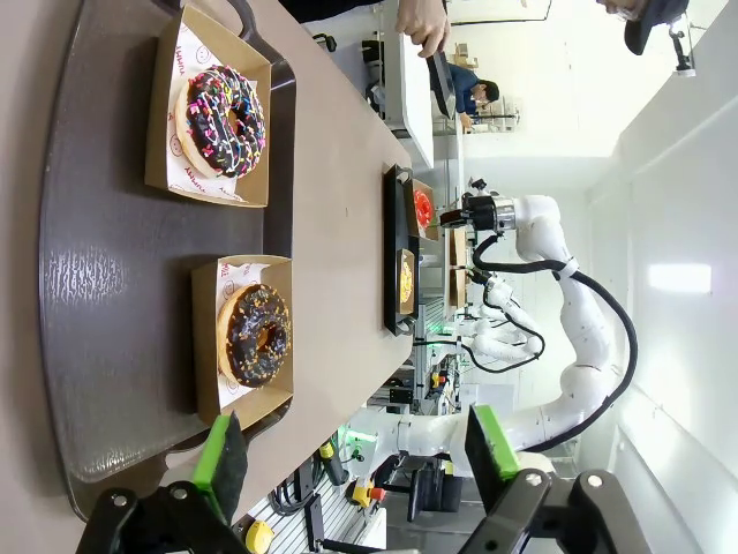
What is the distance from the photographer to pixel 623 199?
3.77 m

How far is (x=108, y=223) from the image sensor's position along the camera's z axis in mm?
235

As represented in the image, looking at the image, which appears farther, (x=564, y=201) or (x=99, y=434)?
(x=564, y=201)

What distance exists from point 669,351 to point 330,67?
3.25 metres

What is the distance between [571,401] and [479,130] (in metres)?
4.25

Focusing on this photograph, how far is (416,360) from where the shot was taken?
100.63 inches

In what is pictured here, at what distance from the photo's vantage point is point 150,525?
80 mm

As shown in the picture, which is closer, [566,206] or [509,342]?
[509,342]

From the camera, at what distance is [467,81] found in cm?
297.5

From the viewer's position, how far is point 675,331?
2573mm

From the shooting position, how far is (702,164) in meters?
2.16

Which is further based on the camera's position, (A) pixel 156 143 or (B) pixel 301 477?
(B) pixel 301 477

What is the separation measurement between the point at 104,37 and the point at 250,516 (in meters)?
0.69

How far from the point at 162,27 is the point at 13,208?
0.19 meters

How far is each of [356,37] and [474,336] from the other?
296.3 cm

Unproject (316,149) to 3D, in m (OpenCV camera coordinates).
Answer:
(-0.072, -0.184, 0.556)

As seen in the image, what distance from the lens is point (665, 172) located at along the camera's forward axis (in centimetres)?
274.2

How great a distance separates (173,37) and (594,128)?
4.89m

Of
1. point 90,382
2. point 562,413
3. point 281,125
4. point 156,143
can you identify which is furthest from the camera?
point 562,413

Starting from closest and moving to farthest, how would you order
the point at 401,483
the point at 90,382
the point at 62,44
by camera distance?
the point at 62,44 < the point at 90,382 < the point at 401,483

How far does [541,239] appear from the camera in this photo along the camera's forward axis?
0.92 meters

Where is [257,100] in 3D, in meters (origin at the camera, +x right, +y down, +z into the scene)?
(-0.097, -0.159, 0.334)

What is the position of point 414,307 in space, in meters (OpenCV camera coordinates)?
(0.118, 0.065, 1.072)
